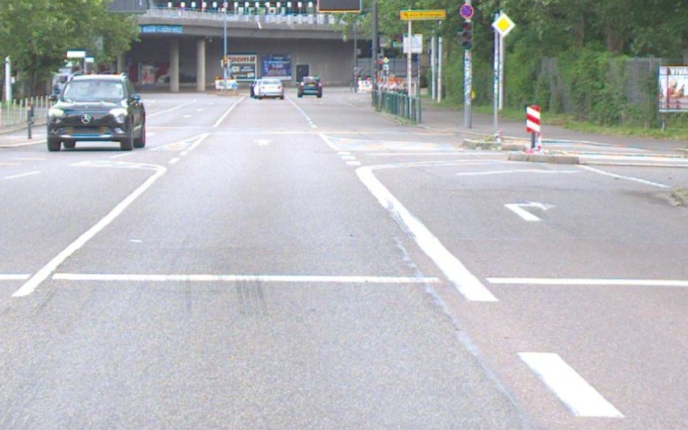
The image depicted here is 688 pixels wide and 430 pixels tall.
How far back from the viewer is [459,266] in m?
23.3

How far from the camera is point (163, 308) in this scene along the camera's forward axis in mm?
18999

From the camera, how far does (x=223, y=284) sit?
68.4 feet

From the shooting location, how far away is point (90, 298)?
19763mm

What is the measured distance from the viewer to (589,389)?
14.2 m

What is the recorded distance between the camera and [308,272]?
73.3 feet

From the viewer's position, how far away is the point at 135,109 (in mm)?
61326

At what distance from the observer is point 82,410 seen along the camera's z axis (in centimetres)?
1286

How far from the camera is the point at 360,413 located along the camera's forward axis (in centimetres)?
1302
